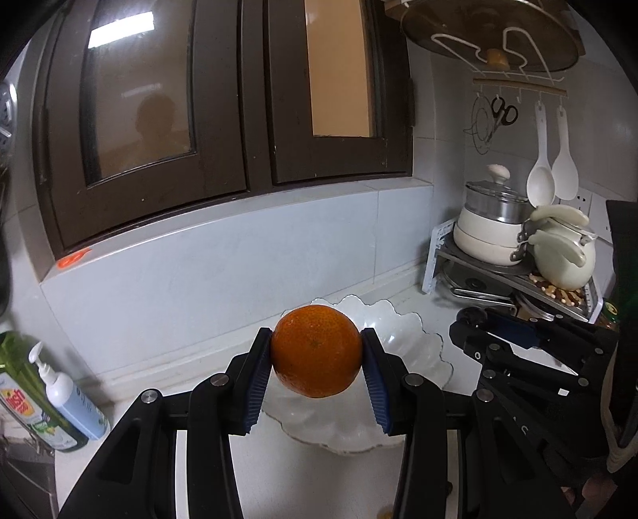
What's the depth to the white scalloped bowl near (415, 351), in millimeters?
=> 359mm
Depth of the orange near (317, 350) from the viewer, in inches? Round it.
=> 4in
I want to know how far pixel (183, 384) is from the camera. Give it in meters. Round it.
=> 0.35m
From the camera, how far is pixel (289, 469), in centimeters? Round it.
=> 24cm
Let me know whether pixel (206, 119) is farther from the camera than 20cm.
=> yes
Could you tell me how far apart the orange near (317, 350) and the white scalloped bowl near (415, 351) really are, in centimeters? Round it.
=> 32cm
